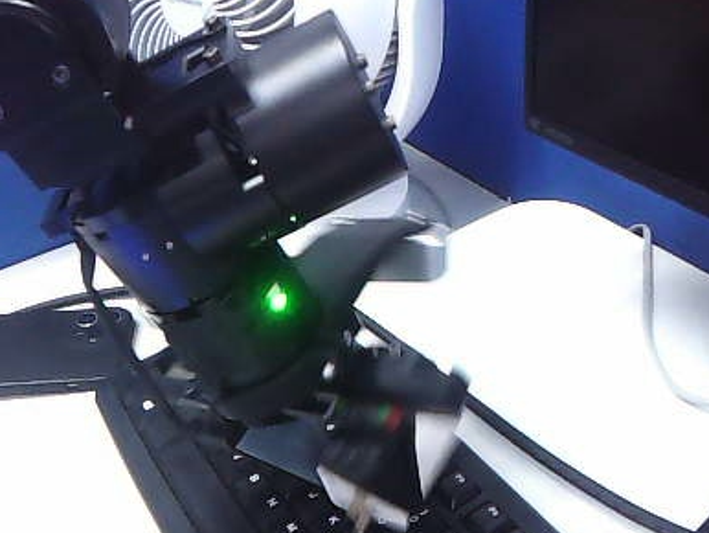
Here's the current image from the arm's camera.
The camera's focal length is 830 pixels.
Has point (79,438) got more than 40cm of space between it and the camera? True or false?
true
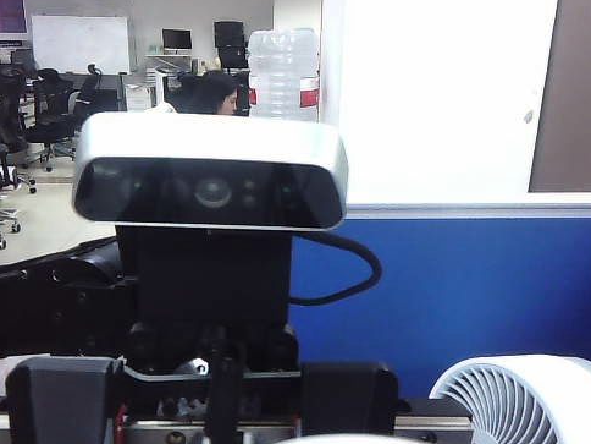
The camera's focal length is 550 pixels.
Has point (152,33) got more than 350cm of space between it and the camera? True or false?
true
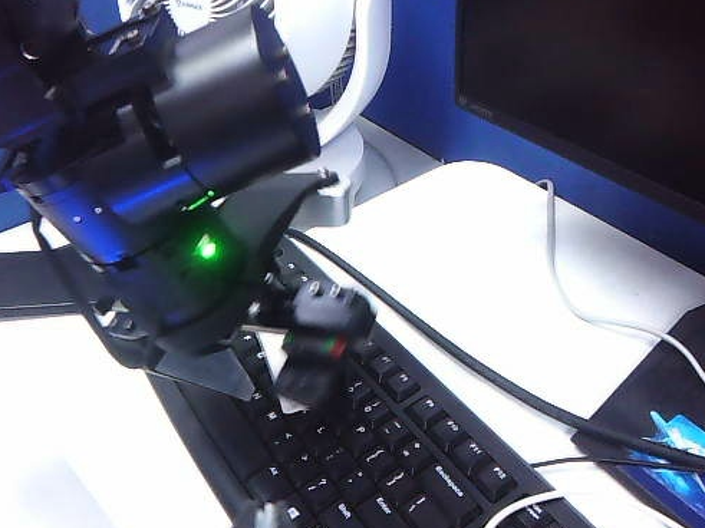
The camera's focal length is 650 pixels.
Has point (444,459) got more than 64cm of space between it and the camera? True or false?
false
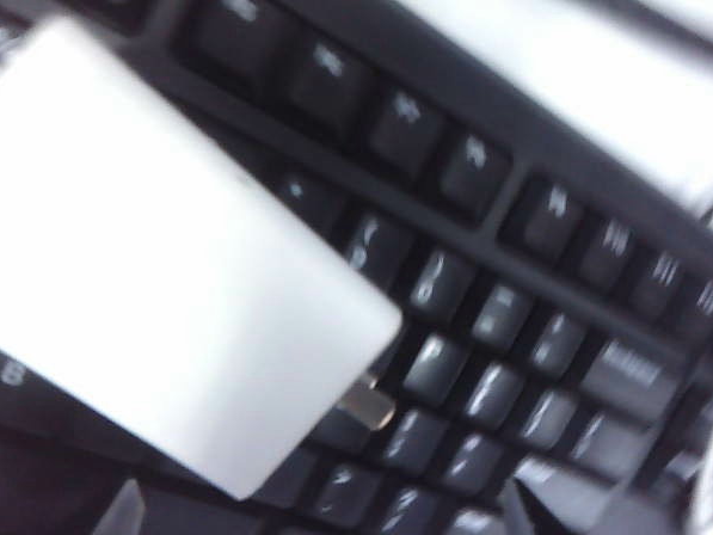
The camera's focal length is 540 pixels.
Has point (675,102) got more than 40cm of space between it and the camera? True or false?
false
